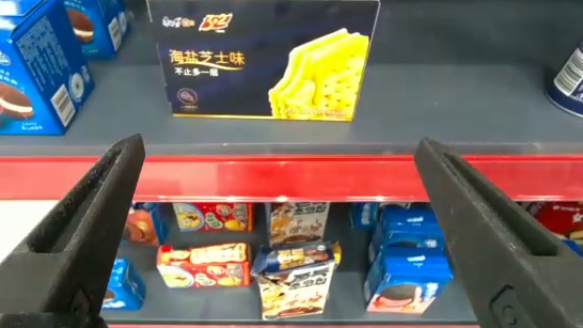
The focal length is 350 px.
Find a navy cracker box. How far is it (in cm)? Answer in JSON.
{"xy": [264, 51], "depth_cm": 27.2}
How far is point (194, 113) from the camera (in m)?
0.331
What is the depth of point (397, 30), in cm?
43.4
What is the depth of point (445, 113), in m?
0.328
